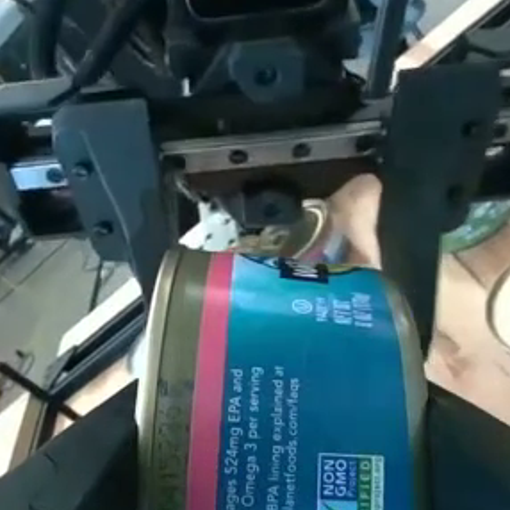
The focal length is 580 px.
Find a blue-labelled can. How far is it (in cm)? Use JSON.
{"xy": [282, 389], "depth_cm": 8.5}
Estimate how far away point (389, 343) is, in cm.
9.0
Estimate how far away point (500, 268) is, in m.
0.391
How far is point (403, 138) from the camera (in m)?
0.155
